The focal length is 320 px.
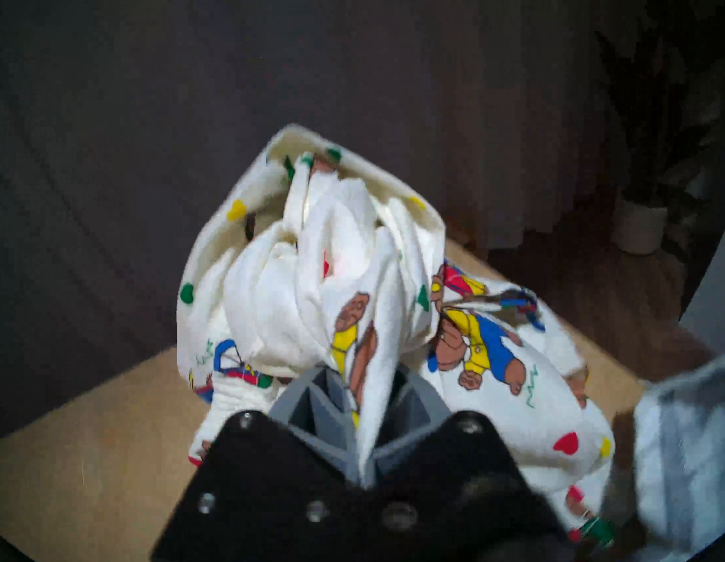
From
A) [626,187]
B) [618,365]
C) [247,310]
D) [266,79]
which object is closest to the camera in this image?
[247,310]

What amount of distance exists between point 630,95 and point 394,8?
0.806 metres

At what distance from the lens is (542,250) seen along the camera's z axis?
129.1 cm

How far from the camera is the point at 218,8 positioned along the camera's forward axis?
0.521 metres

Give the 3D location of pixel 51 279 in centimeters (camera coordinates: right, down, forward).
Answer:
(-66.9, 0.3, 58.5)

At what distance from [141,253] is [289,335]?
736 mm

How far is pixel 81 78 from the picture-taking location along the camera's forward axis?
462 millimetres

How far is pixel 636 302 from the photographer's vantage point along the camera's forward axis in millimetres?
998

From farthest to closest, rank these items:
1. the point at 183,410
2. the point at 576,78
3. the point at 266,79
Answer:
the point at 576,78 > the point at 266,79 > the point at 183,410

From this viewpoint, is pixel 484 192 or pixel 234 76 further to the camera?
pixel 484 192

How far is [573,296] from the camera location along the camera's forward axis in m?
1.092

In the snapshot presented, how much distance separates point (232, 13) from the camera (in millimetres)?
538

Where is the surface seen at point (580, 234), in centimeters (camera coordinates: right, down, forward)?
(95.4, -19.8, 130.1)

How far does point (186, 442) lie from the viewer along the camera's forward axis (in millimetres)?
209

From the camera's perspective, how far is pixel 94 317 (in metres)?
0.674

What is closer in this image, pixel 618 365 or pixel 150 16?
pixel 618 365

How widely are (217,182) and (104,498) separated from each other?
2.130 feet

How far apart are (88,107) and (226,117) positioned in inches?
10.70

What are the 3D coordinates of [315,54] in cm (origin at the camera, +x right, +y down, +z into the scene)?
(-10.7, -50.3, 65.5)

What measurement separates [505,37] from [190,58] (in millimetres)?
829

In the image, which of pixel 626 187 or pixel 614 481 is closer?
pixel 614 481

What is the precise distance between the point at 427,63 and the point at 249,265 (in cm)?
88.7

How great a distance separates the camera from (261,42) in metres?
0.595
